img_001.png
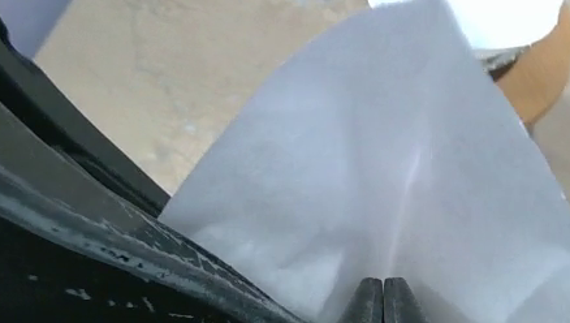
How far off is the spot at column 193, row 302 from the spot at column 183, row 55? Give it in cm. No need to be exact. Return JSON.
{"estimate_cm": 49}

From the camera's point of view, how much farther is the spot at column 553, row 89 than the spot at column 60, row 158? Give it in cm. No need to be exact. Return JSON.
{"estimate_cm": 21}

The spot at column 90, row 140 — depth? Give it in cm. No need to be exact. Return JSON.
{"estimate_cm": 10}

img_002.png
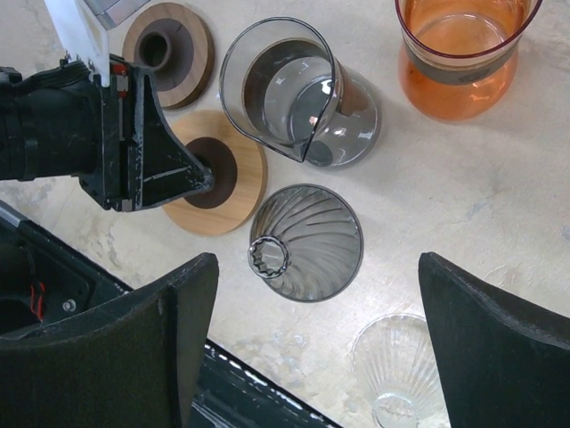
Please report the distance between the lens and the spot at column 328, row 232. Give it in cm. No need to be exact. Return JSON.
{"estimate_cm": 35}

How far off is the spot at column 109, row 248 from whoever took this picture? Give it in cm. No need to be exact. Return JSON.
{"estimate_cm": 44}

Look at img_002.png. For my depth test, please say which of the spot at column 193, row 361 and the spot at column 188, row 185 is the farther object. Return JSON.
{"estimate": "spot at column 188, row 185"}

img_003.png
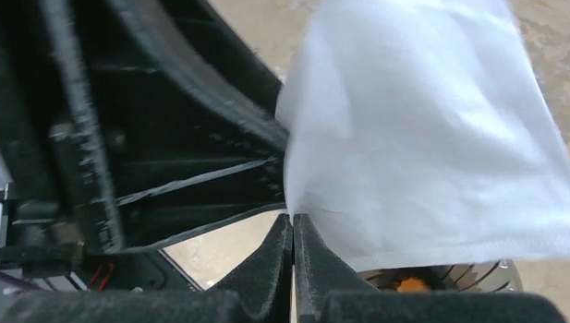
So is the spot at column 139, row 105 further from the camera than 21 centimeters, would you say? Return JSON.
{"estimate": false}

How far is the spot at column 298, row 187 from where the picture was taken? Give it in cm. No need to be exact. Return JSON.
{"estimate_cm": 14}

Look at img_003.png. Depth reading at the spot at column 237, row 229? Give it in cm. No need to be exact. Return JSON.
{"estimate_cm": 47}

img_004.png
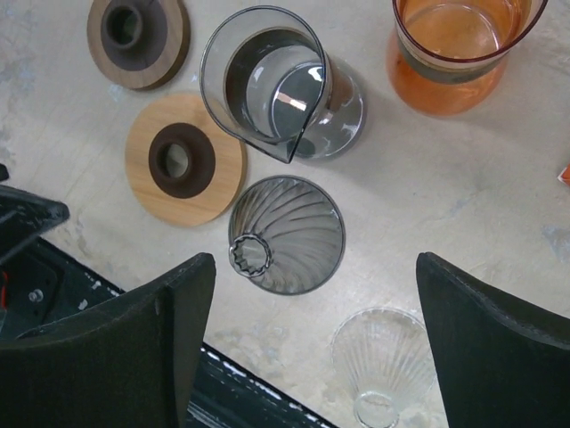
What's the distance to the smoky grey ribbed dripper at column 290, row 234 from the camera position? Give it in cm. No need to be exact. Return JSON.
{"estimate_cm": 35}

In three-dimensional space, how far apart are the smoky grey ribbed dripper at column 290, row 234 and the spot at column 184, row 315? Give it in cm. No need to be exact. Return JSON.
{"estimate_cm": 23}

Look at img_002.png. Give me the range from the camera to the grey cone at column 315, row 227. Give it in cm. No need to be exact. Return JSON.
{"estimate_cm": 35}

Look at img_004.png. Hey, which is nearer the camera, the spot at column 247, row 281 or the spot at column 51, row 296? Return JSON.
{"estimate": "spot at column 247, row 281"}

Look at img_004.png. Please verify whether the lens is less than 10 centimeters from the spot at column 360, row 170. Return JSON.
{"estimate": false}

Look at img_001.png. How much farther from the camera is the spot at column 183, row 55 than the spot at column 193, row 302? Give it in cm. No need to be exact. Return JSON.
{"estimate_cm": 47}

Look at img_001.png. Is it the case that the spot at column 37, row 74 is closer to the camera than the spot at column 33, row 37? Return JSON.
{"estimate": true}

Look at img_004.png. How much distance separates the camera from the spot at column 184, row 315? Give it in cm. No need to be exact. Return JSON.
{"estimate_cm": 12}

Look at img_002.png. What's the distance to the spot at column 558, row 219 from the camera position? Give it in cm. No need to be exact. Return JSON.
{"estimate_cm": 28}

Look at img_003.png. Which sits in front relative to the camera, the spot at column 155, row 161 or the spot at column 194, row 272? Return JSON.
{"estimate": "spot at column 155, row 161"}

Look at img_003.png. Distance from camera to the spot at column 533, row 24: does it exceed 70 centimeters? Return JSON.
{"estimate": false}

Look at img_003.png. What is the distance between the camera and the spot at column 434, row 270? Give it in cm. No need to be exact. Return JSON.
{"estimate_cm": 30}

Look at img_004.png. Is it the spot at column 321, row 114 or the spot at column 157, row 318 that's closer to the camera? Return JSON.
{"estimate": "spot at column 157, row 318"}

